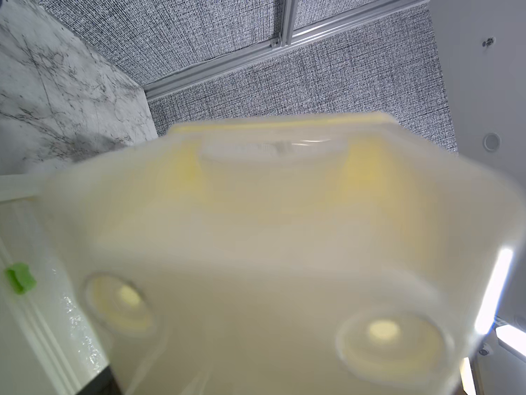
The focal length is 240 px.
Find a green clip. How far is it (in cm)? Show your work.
Pixel: (20, 278)
Opposite edges: (13, 264), (27, 291)
Span in the image = sqrt((27 - 13)^2 + (291 - 264)^2) = 30 px
Physical span ≈ 2.3 cm
Distance from the camera = focal length * physical span / span in the image = 240 * 2.3 / 30 = 18.4 cm
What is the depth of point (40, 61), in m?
0.350
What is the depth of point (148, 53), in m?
0.611
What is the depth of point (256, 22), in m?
0.633
